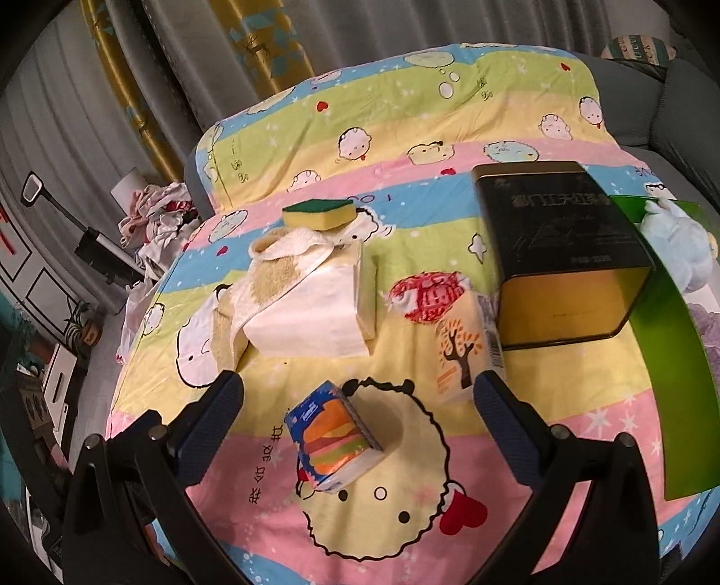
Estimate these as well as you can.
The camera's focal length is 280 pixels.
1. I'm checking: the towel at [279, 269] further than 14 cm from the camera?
Yep
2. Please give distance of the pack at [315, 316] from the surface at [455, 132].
45.7 cm
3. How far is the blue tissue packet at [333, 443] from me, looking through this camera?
16.1 cm
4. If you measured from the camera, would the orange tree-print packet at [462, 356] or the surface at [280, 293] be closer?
The orange tree-print packet at [462, 356]
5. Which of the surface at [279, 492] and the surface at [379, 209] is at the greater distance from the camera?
The surface at [379, 209]
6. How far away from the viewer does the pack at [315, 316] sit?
22.6 cm
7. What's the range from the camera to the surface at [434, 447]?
17.2 cm
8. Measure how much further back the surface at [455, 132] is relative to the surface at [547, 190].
27.9 cm
